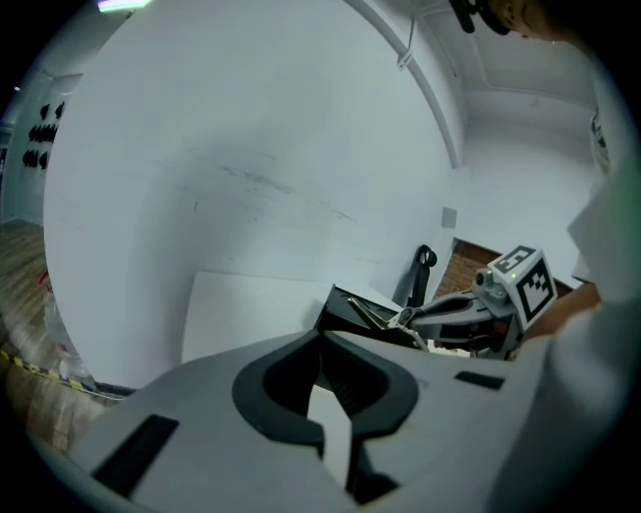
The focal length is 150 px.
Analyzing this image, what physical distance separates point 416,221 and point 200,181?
46.95 inches

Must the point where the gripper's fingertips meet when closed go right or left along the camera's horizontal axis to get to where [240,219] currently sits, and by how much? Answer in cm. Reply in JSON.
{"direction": "left", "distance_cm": 22.9}

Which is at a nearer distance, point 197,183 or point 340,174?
point 197,183

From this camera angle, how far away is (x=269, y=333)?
27.2 cm

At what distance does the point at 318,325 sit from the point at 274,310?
0.125 meters

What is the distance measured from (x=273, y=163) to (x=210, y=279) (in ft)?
1.181

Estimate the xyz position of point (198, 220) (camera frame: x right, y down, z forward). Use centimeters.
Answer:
(-31.3, -9.1, 32.1)

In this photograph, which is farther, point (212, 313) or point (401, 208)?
point (401, 208)

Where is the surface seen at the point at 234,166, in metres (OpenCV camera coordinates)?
(-0.222, -0.231, 0.326)

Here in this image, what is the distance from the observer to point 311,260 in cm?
56.7

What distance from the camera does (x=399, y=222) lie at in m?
0.833

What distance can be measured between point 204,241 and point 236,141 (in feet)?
0.906

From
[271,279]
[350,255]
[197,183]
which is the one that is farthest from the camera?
[350,255]

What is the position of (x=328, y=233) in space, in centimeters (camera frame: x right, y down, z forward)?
(2.7, -8.5, 56.8)

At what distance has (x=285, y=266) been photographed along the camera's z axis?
0.514 metres

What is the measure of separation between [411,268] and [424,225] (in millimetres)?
373

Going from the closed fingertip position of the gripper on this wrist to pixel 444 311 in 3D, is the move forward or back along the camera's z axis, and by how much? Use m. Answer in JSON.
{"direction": "forward", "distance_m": 0.076}

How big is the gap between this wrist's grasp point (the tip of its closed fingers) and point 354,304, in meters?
0.116

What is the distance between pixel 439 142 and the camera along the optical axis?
0.864 metres

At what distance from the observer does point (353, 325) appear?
285mm

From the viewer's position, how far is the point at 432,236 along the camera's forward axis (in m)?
1.292

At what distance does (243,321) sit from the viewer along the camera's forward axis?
0.272m

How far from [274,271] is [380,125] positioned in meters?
0.752

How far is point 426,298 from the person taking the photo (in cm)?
151.4

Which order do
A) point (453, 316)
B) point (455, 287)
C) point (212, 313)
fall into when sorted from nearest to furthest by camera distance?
point (453, 316), point (212, 313), point (455, 287)

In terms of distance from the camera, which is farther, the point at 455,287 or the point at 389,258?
the point at 455,287

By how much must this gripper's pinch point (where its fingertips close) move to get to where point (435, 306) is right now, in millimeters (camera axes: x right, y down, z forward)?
(164, 22, 80)
